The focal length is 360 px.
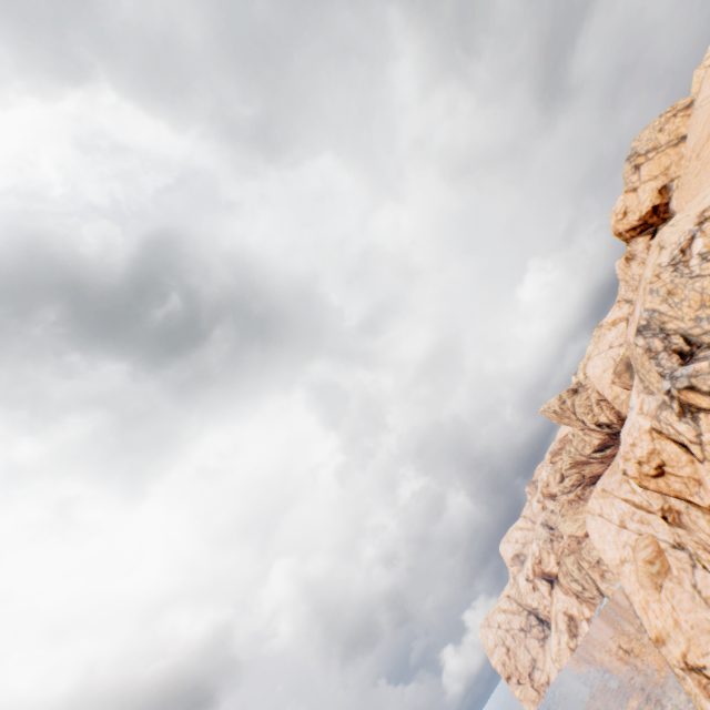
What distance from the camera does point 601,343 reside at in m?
50.8

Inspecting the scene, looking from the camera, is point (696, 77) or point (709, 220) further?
point (696, 77)

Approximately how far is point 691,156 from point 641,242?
36.8ft

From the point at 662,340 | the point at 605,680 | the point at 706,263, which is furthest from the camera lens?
the point at 605,680

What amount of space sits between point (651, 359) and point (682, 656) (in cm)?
3658

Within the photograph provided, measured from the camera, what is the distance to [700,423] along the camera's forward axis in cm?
2133

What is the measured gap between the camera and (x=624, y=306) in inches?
1847

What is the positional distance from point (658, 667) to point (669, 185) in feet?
245

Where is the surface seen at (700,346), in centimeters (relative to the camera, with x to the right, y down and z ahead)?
(2064, -50, 2120)

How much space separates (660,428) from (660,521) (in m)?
21.4

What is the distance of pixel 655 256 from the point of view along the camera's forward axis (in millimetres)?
24141

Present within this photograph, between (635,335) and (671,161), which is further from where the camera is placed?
(671,161)

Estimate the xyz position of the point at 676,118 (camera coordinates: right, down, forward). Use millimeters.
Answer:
(34180, -25207, 37781)

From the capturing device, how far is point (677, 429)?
22859 millimetres

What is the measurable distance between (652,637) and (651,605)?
3.38m

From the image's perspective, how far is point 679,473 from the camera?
24.4m

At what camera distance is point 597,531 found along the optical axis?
4584 centimetres

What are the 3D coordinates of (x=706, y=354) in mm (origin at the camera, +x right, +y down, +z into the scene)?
(20214, -32, 20438)

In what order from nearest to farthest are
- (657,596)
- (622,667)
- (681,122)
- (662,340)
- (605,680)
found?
(662,340) → (681,122) → (657,596) → (622,667) → (605,680)

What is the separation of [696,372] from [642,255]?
26.1 metres

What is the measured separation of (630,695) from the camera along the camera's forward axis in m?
62.2

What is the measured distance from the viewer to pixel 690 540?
28.4 meters

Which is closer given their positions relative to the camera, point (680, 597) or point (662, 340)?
point (662, 340)
